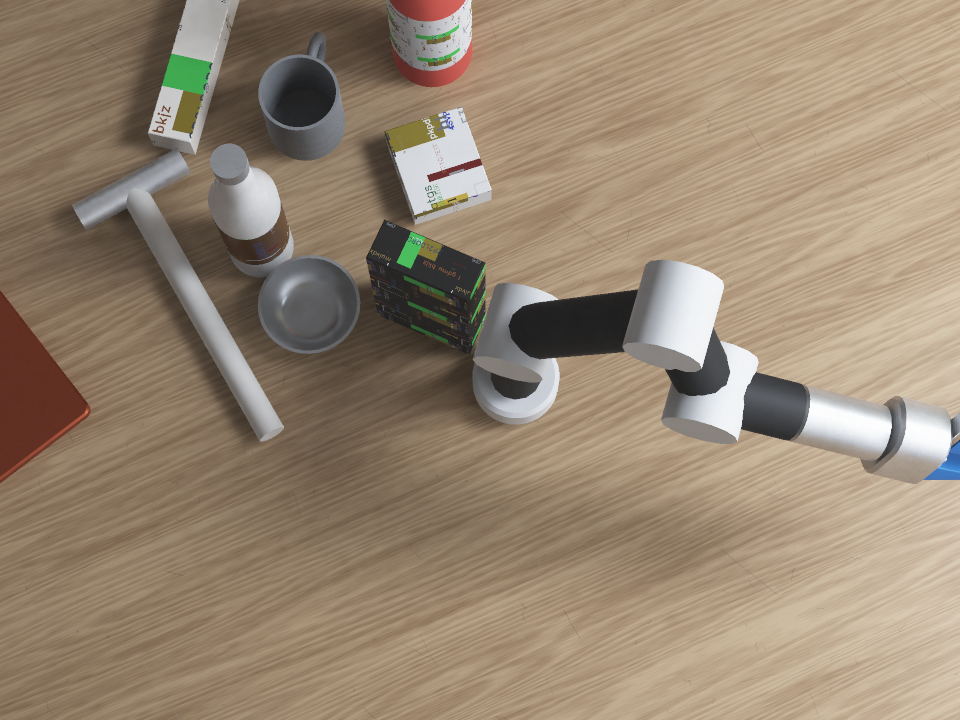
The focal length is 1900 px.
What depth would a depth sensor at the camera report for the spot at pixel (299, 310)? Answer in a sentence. It's about 1.74 m away.
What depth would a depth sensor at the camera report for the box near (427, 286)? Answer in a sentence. It's about 1.57 m away.
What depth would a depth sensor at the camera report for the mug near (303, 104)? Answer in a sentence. It's about 1.79 m away.
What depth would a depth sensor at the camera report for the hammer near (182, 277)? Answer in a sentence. It's about 1.73 m away.
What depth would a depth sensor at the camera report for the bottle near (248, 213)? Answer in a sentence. It's about 1.60 m away.
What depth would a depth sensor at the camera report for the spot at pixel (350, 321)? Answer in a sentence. It's about 1.72 m away.
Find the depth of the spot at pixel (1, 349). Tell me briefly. 1.72 m or so.
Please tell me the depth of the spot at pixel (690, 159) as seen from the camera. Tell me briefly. Estimated at 1.78 m.
